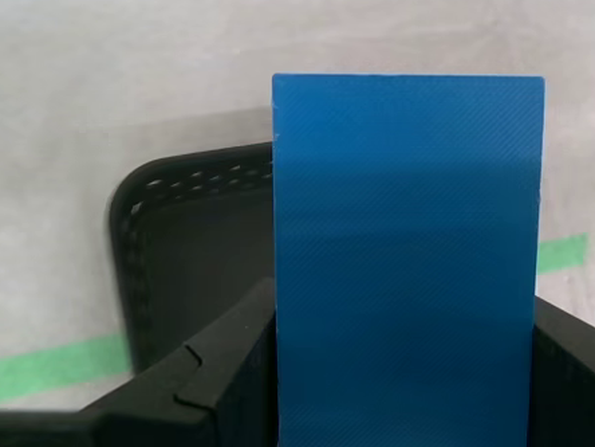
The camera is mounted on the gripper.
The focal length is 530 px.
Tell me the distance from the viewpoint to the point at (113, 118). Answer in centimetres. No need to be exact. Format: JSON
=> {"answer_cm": 28}
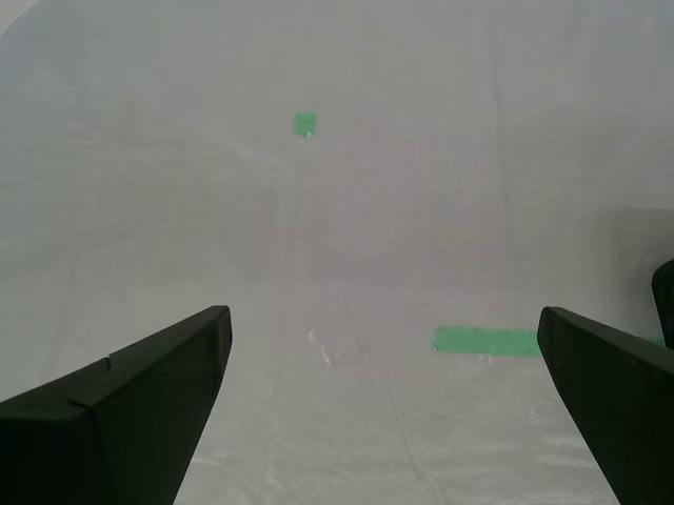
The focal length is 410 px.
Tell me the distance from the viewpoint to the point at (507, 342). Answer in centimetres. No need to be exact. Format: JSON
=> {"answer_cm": 30}
